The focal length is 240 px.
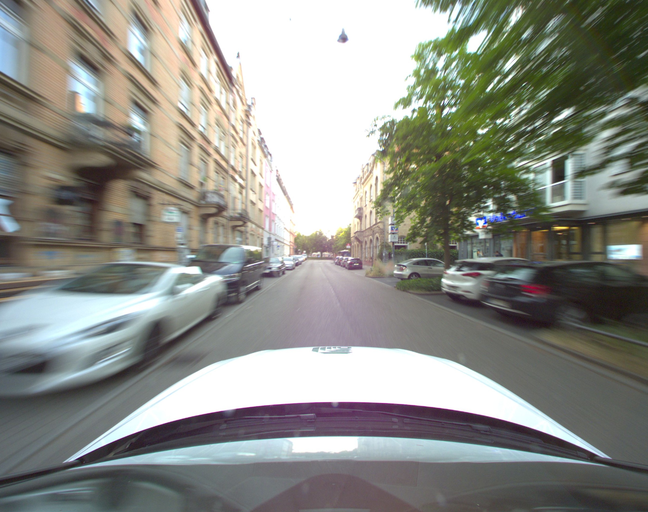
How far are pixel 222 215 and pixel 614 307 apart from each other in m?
17.6

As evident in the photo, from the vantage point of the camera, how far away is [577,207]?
11.3 m

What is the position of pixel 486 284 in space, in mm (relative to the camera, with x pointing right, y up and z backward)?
(4174, -775, -6409)

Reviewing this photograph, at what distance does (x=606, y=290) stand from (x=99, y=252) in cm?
1365

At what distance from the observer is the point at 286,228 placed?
196 ft

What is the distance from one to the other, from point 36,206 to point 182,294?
571cm

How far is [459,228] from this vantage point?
12981 millimetres

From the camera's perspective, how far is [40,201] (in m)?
6.35

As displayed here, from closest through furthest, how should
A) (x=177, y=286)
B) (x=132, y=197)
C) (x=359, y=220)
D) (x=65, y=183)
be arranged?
(x=177, y=286) → (x=65, y=183) → (x=132, y=197) → (x=359, y=220)

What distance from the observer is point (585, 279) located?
5.21m

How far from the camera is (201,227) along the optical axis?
15.8 metres

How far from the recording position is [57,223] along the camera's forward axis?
265 inches

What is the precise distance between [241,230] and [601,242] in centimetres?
2447

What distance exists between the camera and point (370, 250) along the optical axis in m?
34.6

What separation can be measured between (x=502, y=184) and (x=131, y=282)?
11847 mm

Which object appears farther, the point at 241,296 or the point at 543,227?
the point at 543,227

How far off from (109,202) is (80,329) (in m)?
7.99

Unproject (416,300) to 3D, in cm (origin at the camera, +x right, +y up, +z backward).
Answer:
(306, -158, -843)

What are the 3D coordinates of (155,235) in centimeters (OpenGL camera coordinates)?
(-781, 83, -1092)

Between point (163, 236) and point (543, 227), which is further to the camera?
point (543, 227)

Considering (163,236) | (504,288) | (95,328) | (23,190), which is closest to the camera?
(95,328)

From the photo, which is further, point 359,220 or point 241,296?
point 359,220

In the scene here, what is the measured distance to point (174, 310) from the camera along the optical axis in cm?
392
